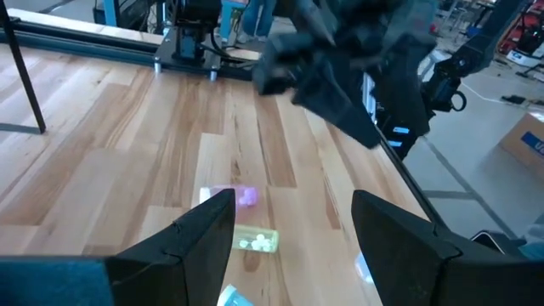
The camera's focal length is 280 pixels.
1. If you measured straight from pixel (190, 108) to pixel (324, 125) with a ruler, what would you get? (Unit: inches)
9.3 inches
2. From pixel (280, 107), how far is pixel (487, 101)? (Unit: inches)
157.0 inches
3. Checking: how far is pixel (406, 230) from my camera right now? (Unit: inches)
2.8 inches
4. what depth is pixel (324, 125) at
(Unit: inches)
19.9 inches
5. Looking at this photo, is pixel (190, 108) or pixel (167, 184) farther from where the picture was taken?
pixel (190, 108)
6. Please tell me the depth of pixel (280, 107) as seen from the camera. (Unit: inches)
20.6 inches
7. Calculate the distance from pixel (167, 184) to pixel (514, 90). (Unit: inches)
191.3 inches
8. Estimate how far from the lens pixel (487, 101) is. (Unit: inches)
134.8 inches
